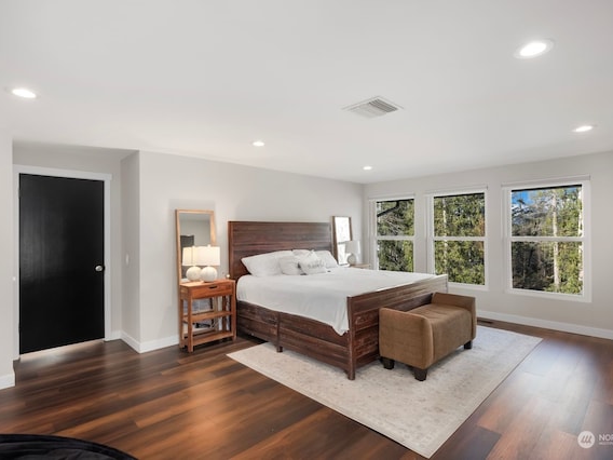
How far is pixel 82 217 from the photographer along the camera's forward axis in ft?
14.0

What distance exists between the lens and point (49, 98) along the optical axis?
8.18 ft

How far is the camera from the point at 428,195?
19.3ft

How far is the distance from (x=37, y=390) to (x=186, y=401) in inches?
56.6

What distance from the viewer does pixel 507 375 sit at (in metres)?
3.12

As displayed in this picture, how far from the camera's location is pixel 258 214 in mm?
5121

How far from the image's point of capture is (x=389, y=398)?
2727 millimetres

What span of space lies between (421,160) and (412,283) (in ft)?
5.89

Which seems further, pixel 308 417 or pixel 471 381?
pixel 471 381

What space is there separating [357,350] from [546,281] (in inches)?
133

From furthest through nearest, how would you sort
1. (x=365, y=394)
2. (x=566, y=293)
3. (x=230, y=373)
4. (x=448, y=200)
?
(x=448, y=200), (x=566, y=293), (x=230, y=373), (x=365, y=394)

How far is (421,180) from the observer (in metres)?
5.98

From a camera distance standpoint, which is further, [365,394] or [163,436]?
[365,394]

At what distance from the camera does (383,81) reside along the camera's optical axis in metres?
2.20

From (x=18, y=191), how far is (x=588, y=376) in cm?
621

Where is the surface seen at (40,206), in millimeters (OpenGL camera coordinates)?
(-3111, 273, -4018)

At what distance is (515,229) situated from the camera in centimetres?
497

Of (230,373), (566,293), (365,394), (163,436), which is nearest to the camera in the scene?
(163,436)

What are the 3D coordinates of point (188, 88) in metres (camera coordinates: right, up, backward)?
(-0.80, 0.97, -2.30)

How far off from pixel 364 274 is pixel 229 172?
2385 mm

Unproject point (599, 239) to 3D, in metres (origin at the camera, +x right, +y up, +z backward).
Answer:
(3.78, -0.12, -4.17)

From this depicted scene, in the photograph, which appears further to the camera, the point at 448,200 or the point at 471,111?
the point at 448,200

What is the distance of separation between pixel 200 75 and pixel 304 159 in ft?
8.27
